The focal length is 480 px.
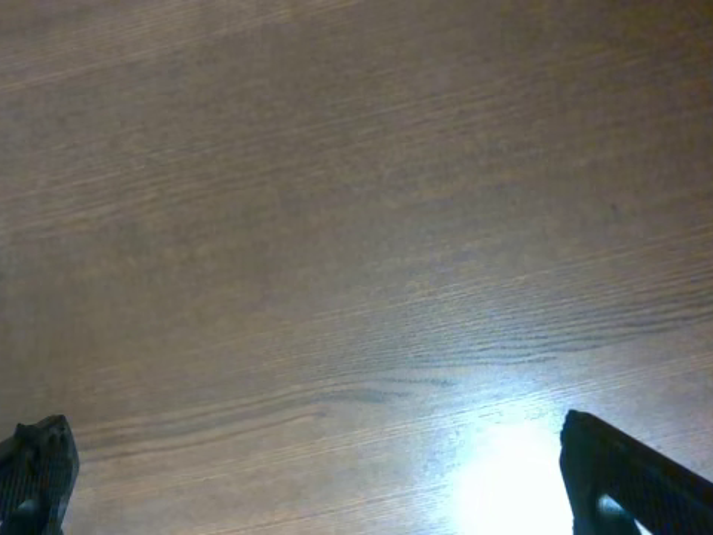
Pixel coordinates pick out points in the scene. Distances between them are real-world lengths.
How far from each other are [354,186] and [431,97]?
0.081 meters

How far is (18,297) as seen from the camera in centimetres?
31.6

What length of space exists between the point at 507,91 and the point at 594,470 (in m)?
0.308

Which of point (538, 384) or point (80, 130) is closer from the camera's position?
point (80, 130)

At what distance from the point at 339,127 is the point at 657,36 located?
228 millimetres

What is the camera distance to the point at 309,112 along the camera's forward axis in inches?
12.99

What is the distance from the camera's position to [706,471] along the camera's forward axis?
14.84 inches

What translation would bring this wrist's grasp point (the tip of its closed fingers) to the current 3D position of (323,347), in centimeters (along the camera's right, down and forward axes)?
(-1.4, 2.2, 24.7)

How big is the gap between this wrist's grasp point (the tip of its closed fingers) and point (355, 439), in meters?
0.269

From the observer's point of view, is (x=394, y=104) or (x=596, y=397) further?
(x=596, y=397)

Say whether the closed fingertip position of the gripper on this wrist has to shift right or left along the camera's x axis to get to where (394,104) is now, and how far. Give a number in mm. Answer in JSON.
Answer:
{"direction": "right", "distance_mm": 36}

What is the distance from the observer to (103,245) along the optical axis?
32.1cm

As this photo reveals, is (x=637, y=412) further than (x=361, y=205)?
Yes

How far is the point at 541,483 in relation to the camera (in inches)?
14.37

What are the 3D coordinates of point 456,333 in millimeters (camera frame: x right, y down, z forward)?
(70, 47, 351)

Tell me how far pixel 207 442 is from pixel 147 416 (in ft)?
0.152

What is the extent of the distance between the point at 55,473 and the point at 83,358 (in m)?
0.277

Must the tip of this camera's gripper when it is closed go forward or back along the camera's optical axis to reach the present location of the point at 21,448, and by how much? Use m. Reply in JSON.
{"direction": "back", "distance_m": 0.019}

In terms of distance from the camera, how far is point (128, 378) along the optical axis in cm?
32.8

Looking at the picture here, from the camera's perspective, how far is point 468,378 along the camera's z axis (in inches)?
13.94

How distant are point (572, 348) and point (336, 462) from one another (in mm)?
188

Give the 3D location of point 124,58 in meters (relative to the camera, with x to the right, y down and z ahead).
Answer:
(-0.160, -0.144, 0.314)

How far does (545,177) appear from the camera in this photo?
350mm

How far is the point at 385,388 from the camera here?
34.8 centimetres

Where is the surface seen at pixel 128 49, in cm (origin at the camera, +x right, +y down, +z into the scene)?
(-15.6, -15.0, 31.4)
